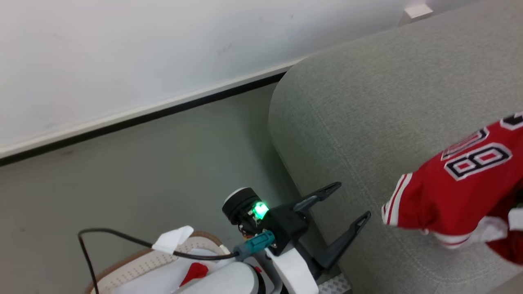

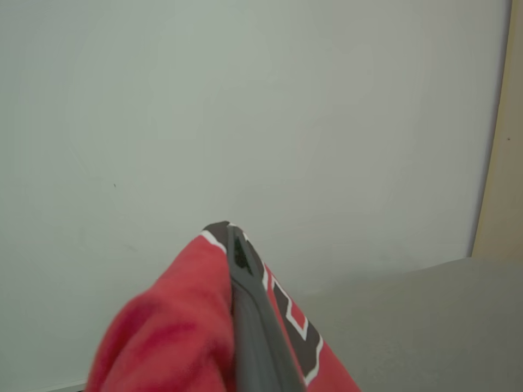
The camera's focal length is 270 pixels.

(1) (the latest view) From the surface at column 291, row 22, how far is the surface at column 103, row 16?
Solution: In the real scene, the surface at column 291, row 22 and the surface at column 103, row 16 are separated by 45.2cm, point to point.
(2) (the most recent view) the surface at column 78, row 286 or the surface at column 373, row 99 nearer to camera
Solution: From the camera's viewpoint, the closer of the surface at column 78, row 286 and the surface at column 373, row 99 is the surface at column 78, row 286.
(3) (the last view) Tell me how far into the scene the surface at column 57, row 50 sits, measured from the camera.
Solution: The depth at the surface at column 57, row 50 is 47.9cm.
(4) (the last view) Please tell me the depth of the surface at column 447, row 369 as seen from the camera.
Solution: The distance between the lens and the surface at column 447, row 369 is 36.8cm.
